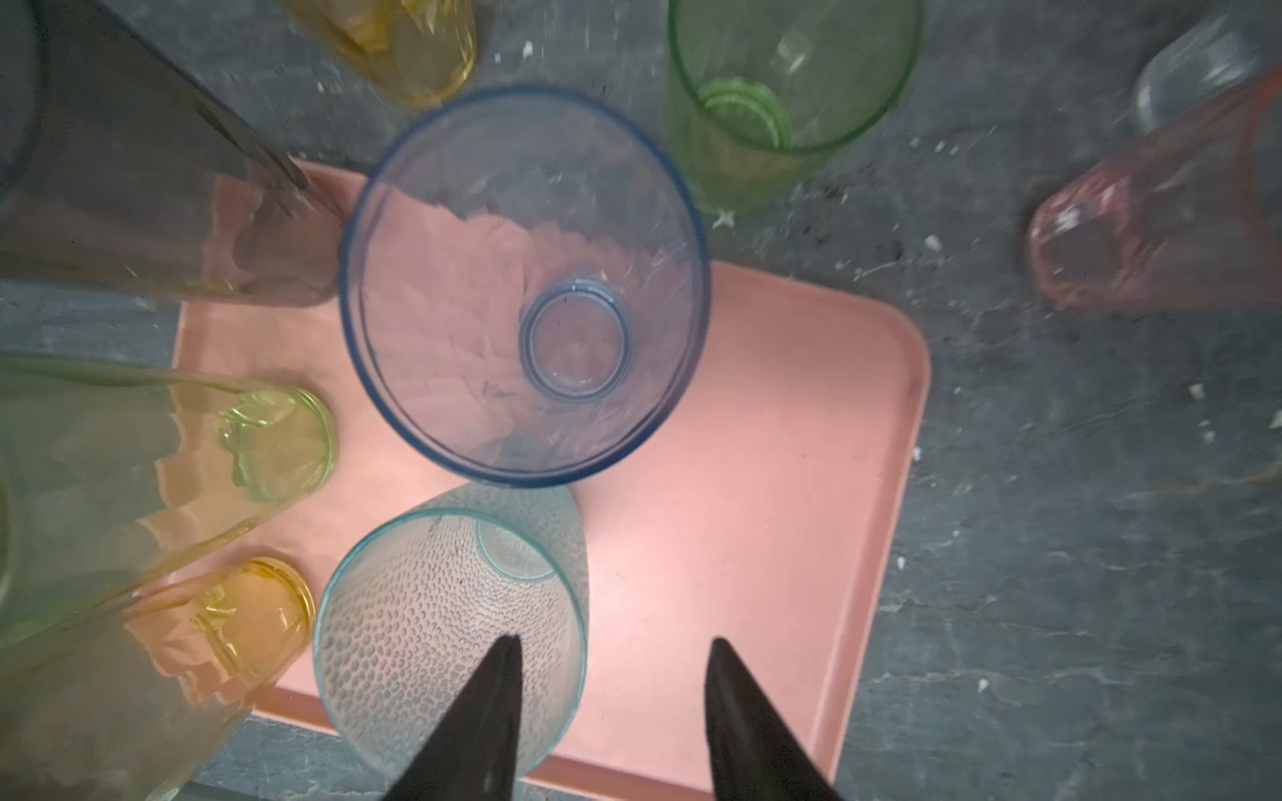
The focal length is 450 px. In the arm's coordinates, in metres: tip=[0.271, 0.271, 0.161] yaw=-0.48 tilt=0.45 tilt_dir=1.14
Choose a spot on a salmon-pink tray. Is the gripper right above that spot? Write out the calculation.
Salmon-pink tray: at (741, 521)
Spot straight below the gripper: (614, 496)
Offset right in the picture ≈ 0.068 m
Offset up in the picture ≈ -0.013 m
Picture right, in the arm's axes = (cos(yaw), sin(yaw)) = (cos(-0.48), sin(-0.48)) = (0.887, -0.462)
Picture up, in the arm's axes = (-sin(yaw), cos(yaw)) = (0.462, 0.887)
Move = offset right × picture right + offset up × picture up = 0.068 × (0.887, -0.462) + (-0.013) × (0.462, 0.887) = (0.054, -0.043) m
Goal = tip + move = (0.271, 0.271) + (0.054, -0.043) = (0.325, 0.228) m
Distance to move = √(0.054² + (-0.043)²) = 0.069 m
Lined up (within 0.02 m)? 0.069 ≥ 0.02, so no
